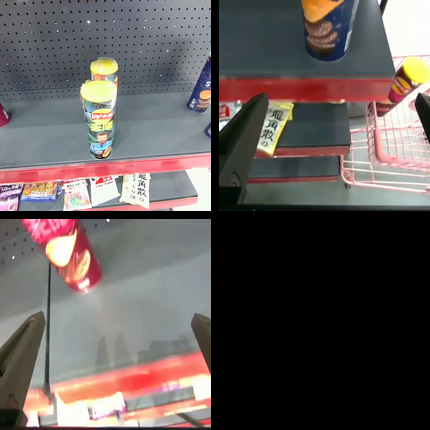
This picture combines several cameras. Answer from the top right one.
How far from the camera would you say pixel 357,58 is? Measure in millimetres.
290
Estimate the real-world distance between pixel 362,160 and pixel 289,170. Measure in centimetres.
42
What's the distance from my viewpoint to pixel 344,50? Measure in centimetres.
27
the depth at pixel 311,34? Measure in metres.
0.25
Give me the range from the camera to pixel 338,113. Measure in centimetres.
71
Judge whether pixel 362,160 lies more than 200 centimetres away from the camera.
no
